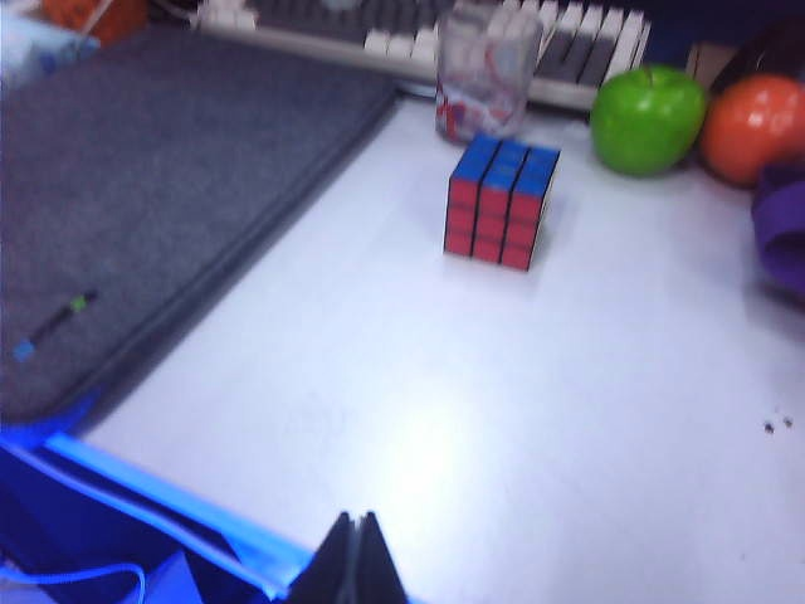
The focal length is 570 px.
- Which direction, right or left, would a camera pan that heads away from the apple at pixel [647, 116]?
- left
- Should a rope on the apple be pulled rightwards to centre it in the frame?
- no
